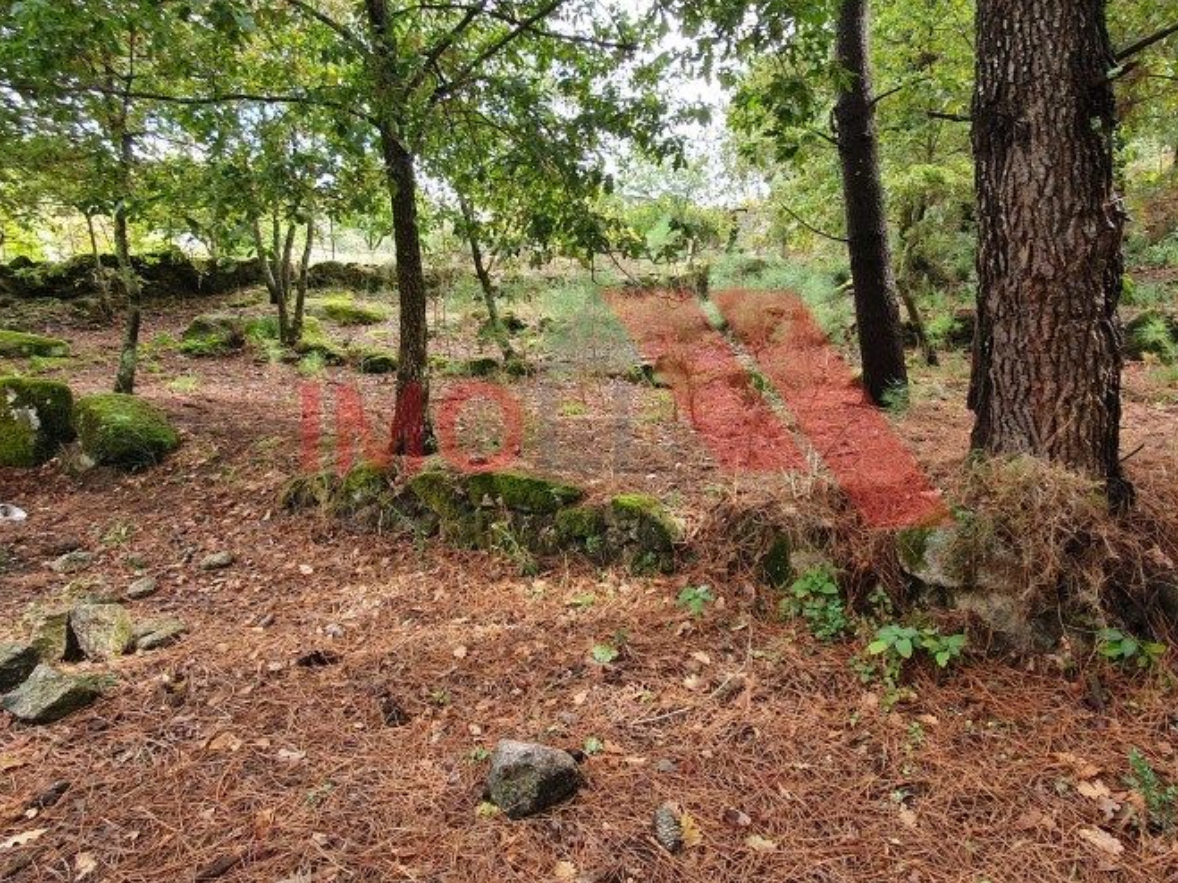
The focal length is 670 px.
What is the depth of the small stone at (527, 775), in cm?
218.8
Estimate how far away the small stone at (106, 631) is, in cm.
327.1
